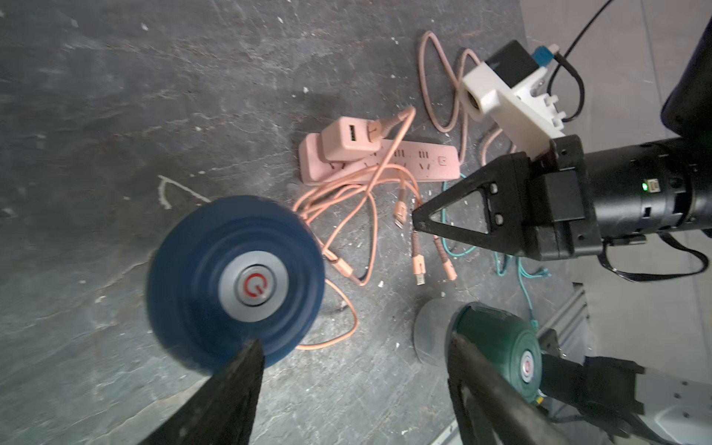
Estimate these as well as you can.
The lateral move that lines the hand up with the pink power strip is 10 cm to the right.
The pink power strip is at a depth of 32 cm.
